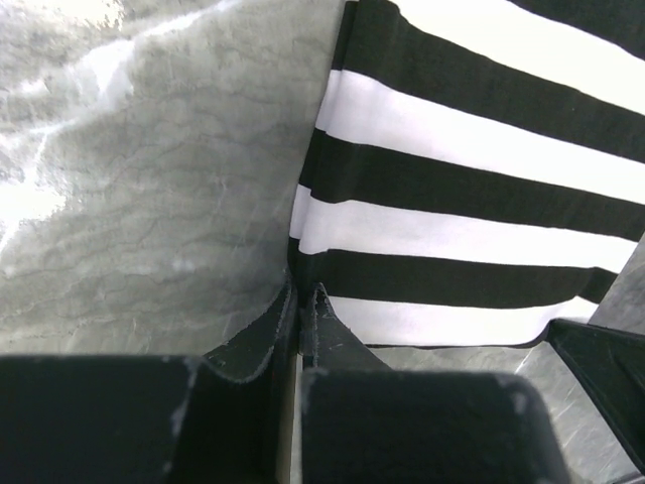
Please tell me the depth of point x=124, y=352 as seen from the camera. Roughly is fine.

~13cm

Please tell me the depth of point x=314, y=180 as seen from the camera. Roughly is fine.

~14cm

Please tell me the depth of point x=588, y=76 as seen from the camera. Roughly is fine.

~16cm

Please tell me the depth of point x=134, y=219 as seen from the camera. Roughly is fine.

~12cm

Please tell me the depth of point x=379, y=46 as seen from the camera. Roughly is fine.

~12cm

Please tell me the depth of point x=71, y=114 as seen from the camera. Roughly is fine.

~10cm

